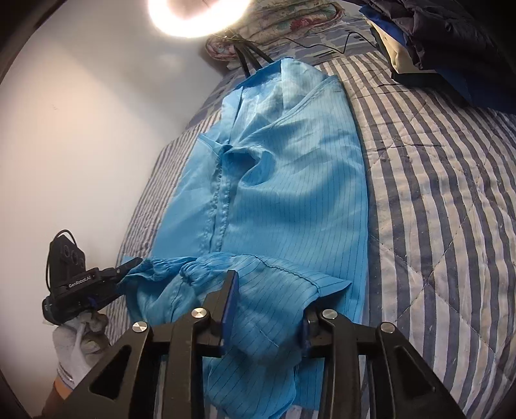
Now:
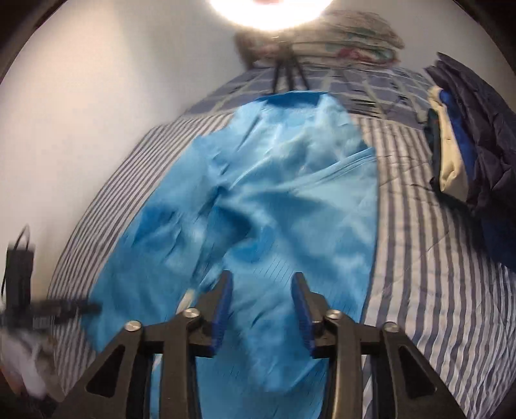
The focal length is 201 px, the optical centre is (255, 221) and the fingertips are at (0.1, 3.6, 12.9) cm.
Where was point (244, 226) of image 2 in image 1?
[250, 163]
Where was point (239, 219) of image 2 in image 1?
[244, 159]
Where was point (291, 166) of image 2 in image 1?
[272, 114]
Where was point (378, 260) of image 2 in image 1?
[365, 140]
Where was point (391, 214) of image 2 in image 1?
[366, 109]
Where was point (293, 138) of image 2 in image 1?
[268, 96]
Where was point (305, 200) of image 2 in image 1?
[289, 125]
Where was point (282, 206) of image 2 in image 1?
[274, 138]
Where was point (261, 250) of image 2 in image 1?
[266, 172]
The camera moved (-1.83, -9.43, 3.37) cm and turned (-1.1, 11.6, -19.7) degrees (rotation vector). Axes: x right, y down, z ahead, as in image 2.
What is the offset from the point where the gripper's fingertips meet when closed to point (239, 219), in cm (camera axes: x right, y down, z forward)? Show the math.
In image 1: (244, 159)
Lens distortion: small
Without the rotation = (244, 159) rotated by (1.1, -11.6, 19.7) degrees = (226, 146)
Disparity in y = 146 - 219 = -73 px
Pixels from centre = 146 - 221 = -75 px
Depth = (focal length × move down - pixels from centre × move ahead) / disparity = (201 × (-9.43) - (-75) × 3.37) / (-73) = (-1895.43 - (-252.75)) / (-73) = -1642.68 / (-73) = 22.5 cm
Right of the camera = (x - centre x) × depth / focal length = (239 - 255) × 22.5 / 201 = -1.8 cm
Down from the camera = (y - centre y) × depth / focal length = (219 - 221) × 22.5 / 201 = -0.2 cm
From the fingertips = (right, down, depth) - fingertips = (-1.8, -0.2, 22.5) - (0.1, 3.6, 12.9) = (-1.9, -3.8, 9.6) cm
If I closed now, would that point be between the fingertips? no
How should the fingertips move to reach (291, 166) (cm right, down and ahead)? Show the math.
In image 1: (272, 114)
Lens distortion: too large to triangulate
Depth ≈ 26.1 cm
Right of the camera ≈ 4.8 cm
Down from the camera ≈ -7.5 cm
From the fingertips = (right, down, depth) - fingertips = (4.8, -7.5, 26.1) - (0.1, 3.6, 12.9) = (4.7, -11.1, 13.2) cm
If I closed now, would that point be between the fingertips? no
